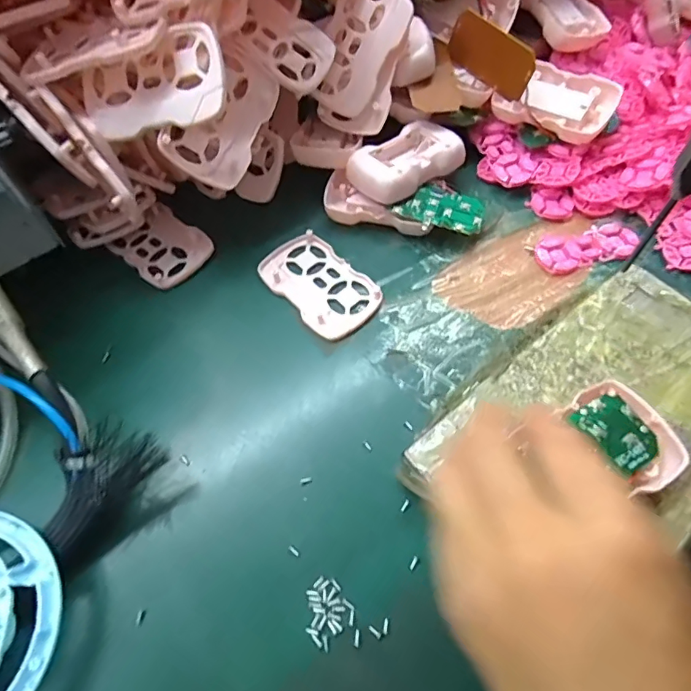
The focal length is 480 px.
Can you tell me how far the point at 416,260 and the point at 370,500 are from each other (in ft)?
0.58

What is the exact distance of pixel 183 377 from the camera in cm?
31.2

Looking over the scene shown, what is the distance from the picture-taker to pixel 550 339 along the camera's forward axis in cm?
28.7

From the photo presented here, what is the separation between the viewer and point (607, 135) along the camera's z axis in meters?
0.37

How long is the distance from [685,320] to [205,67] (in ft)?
1.06

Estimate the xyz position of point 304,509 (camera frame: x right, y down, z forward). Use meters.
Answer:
(-0.022, 0.090, 0.262)

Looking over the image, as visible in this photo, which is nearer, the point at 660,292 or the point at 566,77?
the point at 660,292

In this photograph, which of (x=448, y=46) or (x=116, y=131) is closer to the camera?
(x=116, y=131)

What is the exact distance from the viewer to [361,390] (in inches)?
11.69

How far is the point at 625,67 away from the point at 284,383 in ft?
1.25

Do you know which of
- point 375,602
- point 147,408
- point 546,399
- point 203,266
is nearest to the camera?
point 375,602

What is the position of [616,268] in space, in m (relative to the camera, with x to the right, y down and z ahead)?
(0.193, -0.055, 0.340)

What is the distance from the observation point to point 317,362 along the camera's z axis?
0.31 metres

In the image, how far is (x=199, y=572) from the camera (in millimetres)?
250

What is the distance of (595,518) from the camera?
0.433ft

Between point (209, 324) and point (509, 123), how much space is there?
28.7cm

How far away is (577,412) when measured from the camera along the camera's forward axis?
0.24m

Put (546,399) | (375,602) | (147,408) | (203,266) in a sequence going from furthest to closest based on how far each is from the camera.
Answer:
(203,266)
(147,408)
(546,399)
(375,602)

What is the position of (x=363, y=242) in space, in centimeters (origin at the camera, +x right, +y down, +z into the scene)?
(1.4, -7.7, 35.9)

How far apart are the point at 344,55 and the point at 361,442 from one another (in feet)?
0.92

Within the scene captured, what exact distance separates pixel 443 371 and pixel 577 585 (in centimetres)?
18.3

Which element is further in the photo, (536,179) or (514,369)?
(536,179)

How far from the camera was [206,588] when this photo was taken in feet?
0.80
